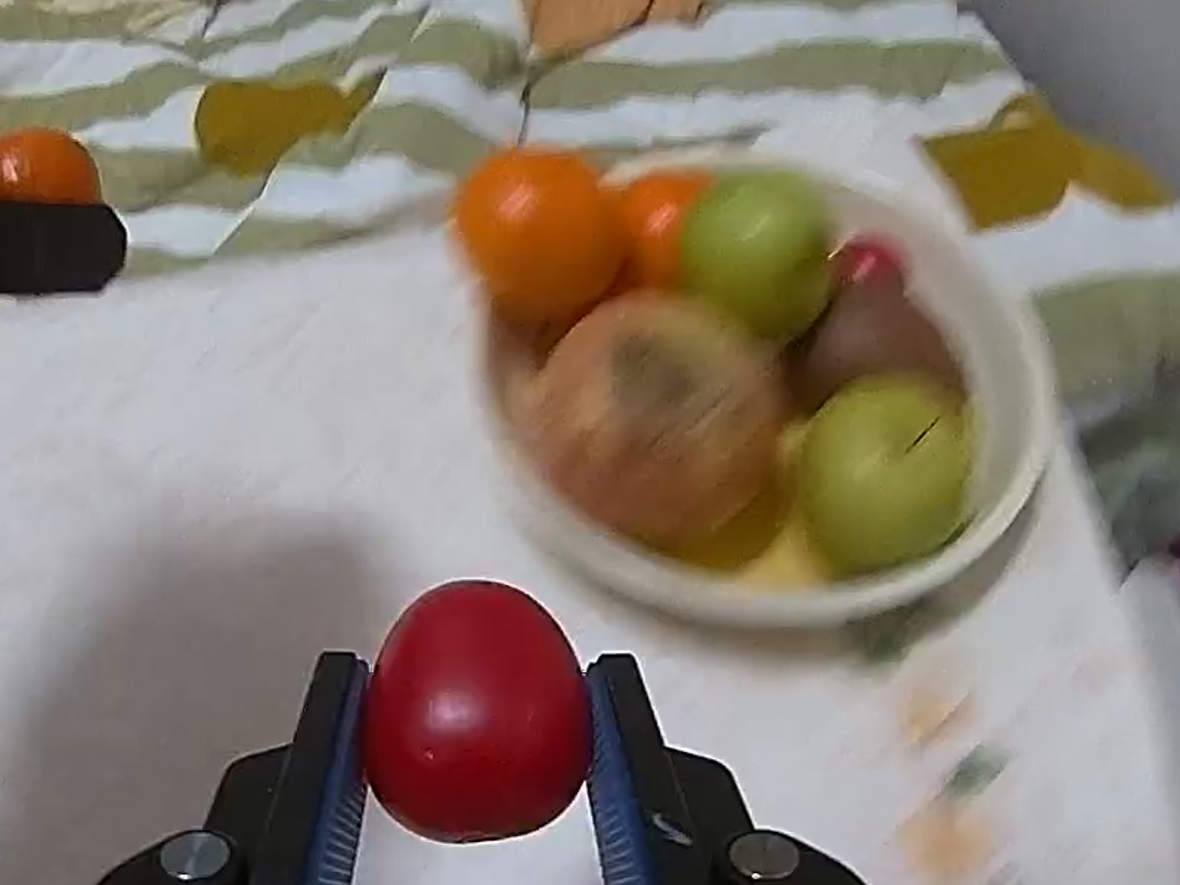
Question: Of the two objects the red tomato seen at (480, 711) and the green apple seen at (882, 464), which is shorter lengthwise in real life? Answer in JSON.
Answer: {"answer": "red tomato"}

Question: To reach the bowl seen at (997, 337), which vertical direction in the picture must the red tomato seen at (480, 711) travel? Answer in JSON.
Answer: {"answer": "up"}

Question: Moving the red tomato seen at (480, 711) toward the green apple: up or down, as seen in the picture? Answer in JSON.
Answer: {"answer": "up"}

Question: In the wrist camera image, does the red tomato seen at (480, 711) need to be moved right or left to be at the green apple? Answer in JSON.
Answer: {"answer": "right"}

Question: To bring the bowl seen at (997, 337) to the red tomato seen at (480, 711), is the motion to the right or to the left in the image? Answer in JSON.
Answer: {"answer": "left"}

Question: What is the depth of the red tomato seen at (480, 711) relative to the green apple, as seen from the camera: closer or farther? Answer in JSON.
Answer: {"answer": "closer"}

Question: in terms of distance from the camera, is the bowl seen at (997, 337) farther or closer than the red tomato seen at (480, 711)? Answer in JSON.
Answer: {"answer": "farther"}

